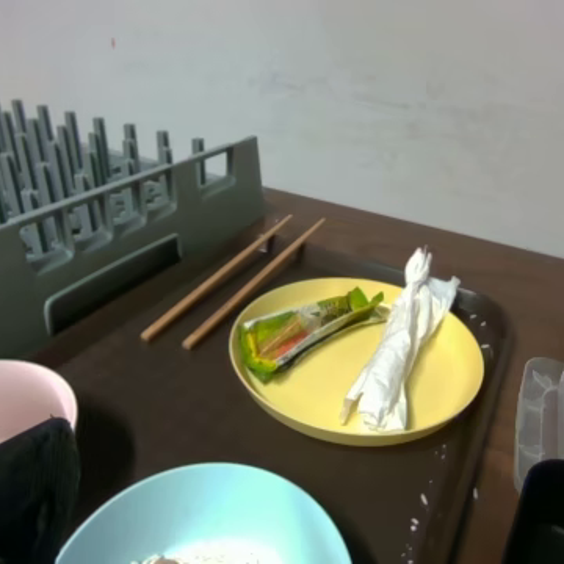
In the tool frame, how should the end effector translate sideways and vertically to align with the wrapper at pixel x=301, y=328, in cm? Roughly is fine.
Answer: left: 2 / down: 12
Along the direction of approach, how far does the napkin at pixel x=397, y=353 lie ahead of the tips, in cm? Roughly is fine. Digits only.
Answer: 22
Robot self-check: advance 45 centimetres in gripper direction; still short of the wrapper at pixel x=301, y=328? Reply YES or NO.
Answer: NO
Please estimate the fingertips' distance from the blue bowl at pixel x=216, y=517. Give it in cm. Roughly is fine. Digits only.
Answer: 17
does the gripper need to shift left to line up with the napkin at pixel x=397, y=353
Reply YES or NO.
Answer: NO
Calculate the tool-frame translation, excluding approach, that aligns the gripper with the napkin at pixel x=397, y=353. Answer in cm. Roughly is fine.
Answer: right: 5 / down: 12
